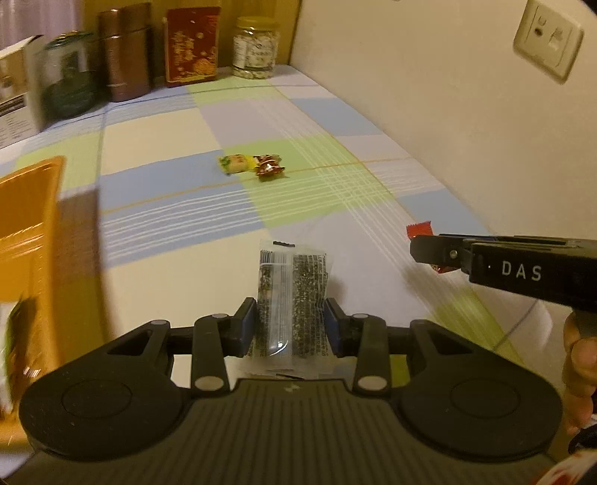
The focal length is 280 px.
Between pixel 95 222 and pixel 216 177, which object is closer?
pixel 95 222

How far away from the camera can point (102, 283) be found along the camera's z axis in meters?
0.20

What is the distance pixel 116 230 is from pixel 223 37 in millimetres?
522

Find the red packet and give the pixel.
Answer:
(419,228)

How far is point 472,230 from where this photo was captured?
1.081ft

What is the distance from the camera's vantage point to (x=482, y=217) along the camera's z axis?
1.124 feet

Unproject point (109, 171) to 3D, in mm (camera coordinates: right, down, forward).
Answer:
(-232, -83, 297)

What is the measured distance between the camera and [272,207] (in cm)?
29.5

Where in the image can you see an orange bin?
(26,231)

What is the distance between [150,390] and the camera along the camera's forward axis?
0.05 metres

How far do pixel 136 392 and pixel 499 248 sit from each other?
5.81 inches

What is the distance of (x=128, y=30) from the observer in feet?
1.09

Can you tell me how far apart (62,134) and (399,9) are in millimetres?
617

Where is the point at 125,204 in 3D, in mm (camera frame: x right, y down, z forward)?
(-180, -35, 266)

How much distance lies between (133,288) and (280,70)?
60.6 centimetres

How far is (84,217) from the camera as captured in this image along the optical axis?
0.24m

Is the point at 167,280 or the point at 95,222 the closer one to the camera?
the point at 167,280

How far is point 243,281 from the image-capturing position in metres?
0.23
